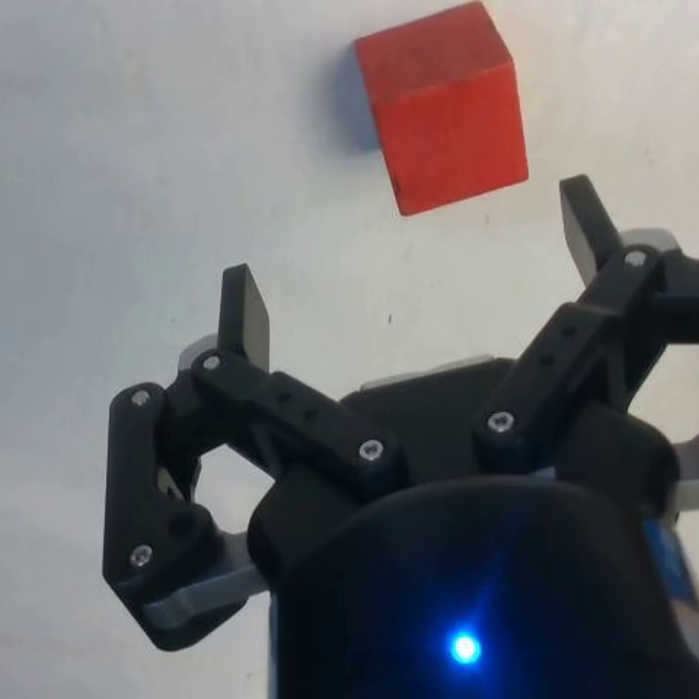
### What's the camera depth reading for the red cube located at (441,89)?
Roughly 29.9 cm

